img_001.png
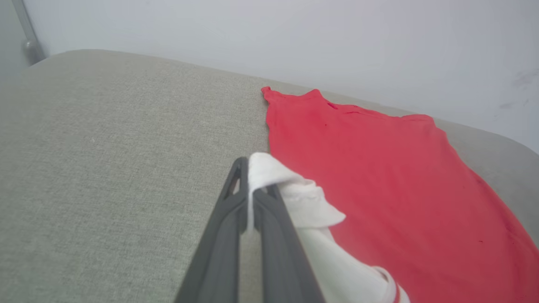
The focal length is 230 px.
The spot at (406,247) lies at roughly two hundred thirty millimetres from the camera.
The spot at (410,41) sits five hundred eighty-one millimetres from the camera.
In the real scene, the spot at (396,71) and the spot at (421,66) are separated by sixty-seven millimetres, point to point.
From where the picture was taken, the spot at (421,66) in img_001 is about six hundred twenty-one millimetres away.
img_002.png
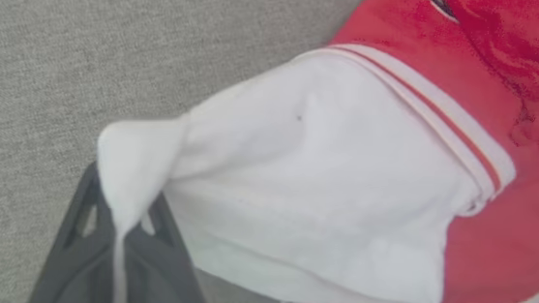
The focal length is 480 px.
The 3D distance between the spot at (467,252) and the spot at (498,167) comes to thirty-two millimetres.
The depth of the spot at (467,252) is one hundred eighty-four millimetres.
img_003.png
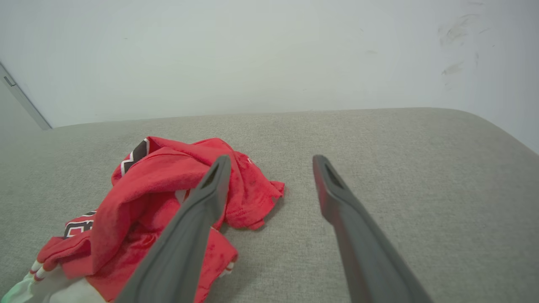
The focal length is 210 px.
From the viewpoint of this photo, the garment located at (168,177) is one hundred sixty-four millimetres away.
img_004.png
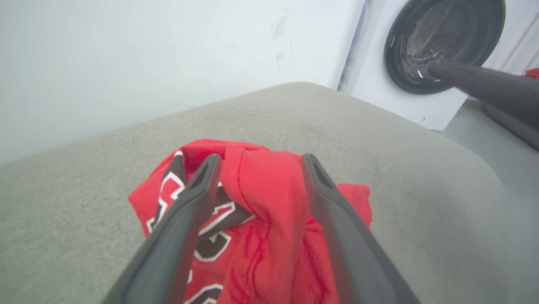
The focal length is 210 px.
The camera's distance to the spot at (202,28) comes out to four hundred ninety-eight millimetres.
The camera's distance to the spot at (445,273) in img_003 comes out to one hundred sixty-three millimetres.
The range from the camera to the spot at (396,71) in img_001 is six hundred thirty-two millimetres.
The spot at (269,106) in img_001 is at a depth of three hundred fifty-six millimetres.
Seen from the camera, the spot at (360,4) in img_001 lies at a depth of five hundred twenty-five millimetres.
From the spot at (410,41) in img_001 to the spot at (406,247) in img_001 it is five hundred fifty-nine millimetres.
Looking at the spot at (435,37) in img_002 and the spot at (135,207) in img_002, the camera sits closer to the spot at (135,207) in img_002.
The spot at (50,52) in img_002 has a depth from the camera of one hundred sixty-nine millimetres.
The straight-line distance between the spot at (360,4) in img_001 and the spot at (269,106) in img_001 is three hundred eighty-three millimetres.
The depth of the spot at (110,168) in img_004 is two hundred thirty-nine millimetres.
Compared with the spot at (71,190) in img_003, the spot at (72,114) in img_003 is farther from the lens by four hundred sixty-nine millimetres.
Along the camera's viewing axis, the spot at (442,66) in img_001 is six hundred twenty-one millimetres out.
